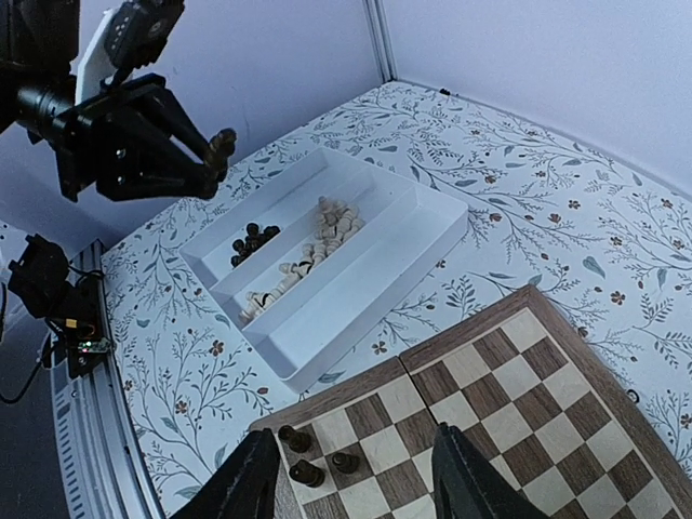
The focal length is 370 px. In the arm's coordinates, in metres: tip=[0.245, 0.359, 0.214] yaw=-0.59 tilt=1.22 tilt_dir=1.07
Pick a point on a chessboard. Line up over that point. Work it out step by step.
Chessboard: pixel (510, 375)
Spot straight below the gripper: (412, 502)
Offset right in the image ~ 0.088 m
Offset up in the image ~ 0.086 m
Image right, in the arm's axes = (cos(yaw), sin(yaw)) = (cos(-0.59), sin(-0.59)) = (0.831, -0.556)
Image up, in the arm's axes = (-sin(yaw), cos(yaw)) = (0.556, 0.831)
Move = offset right * image right + offset up * image up = 0.088 * (0.831, -0.556) + 0.086 * (0.556, 0.831) = (0.121, 0.023) m
Goal = tip + move = (0.245, 0.359) + (0.121, 0.023) = (0.366, 0.382) m
Distance to move = sqrt(0.121**2 + 0.023**2) = 0.123 m
Lined up already (within 0.02 m)? 0.123 >= 0.02, so no
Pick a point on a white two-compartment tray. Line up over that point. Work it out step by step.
White two-compartment tray: pixel (325, 314)
Spot straight below the gripper: (412, 502)
Offset right in the image ~ -0.071 m
Offset up in the image ~ 0.192 m
Image right, in the arm's axes = (cos(yaw), sin(yaw)) = (cos(-0.59), sin(-0.59)) = (0.831, -0.556)
Image up, in the arm's axes = (-sin(yaw), cos(yaw)) = (0.556, 0.831)
Move = offset right * image right + offset up * image up = -0.071 * (0.831, -0.556) + 0.192 * (0.556, 0.831) = (0.048, 0.199) m
Goal = tip + move = (0.245, 0.359) + (0.048, 0.199) = (0.293, 0.558) m
Distance to move = sqrt(0.048**2 + 0.199**2) = 0.205 m
Lined up already (within 0.02 m)? 0.205 >= 0.02, so no
